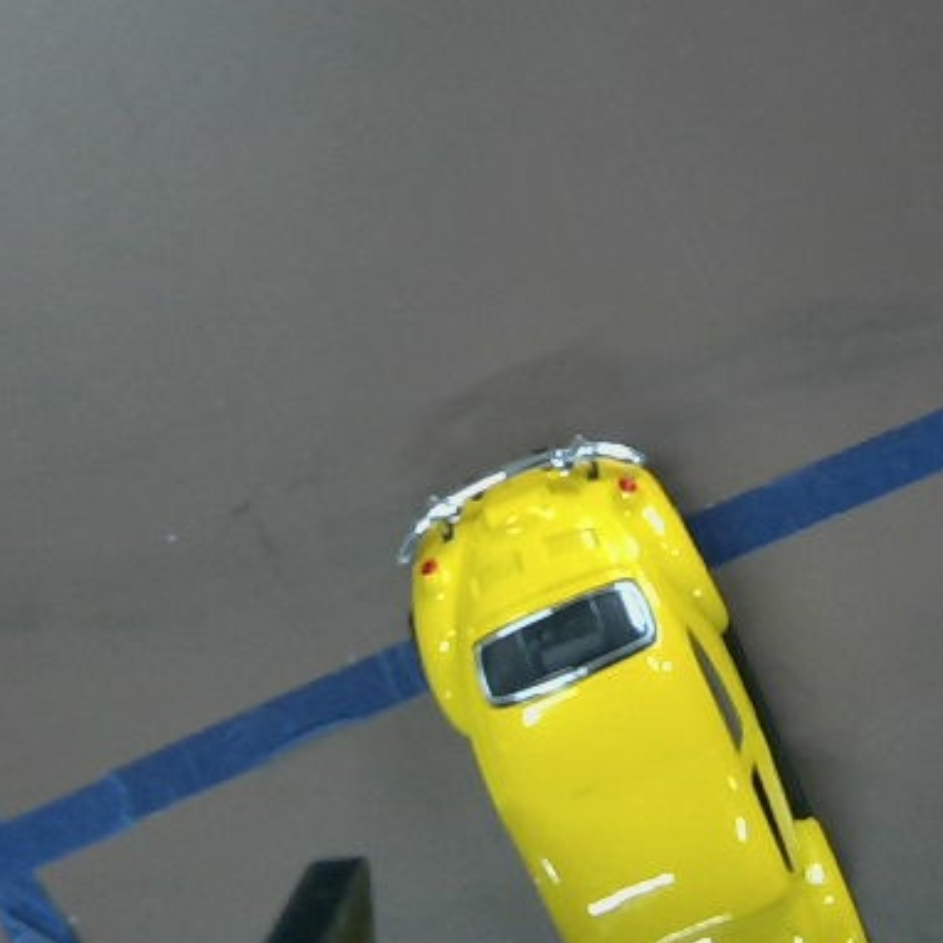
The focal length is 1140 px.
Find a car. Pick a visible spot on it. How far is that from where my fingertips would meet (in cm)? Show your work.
Where the fingertips would meet: pixel (716, 885), depth ~ 16.0 cm
Car: pixel (583, 660), depth ~ 16.6 cm
Ahead = object depth - fingertip depth = 16.6 - 16.0 = 0.6 cm
Right of the fingertips ~ -1.9 cm
Down from the fingertips ~ -3.0 cm
Total distance = sqrt(ahead**2 + right**2 + down**2) = sqrt(0.6**2 + (-1.9)**2 + (-3.0)**2) = 3.6 cm
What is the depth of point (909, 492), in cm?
19.3
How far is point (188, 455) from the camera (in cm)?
18.6
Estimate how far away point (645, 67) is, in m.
0.178
